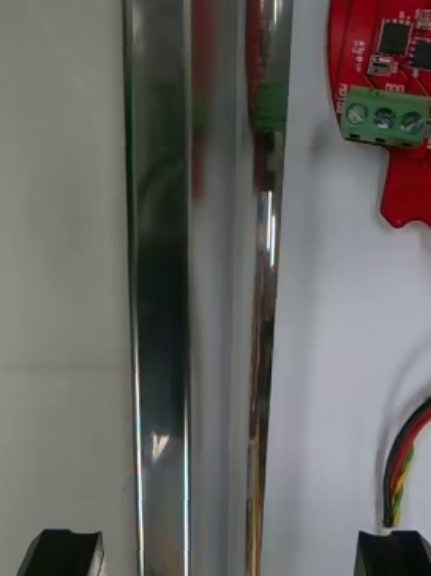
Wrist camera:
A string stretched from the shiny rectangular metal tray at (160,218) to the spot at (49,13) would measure 2.3 inches.
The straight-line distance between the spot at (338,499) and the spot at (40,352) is 3.2 inches.
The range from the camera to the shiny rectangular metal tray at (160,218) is 4.1 inches.
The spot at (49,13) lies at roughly 5.0 inches from the camera.
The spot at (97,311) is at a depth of 5.9 inches.
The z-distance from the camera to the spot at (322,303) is 5.5 inches.
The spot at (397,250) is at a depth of 5.3 inches.
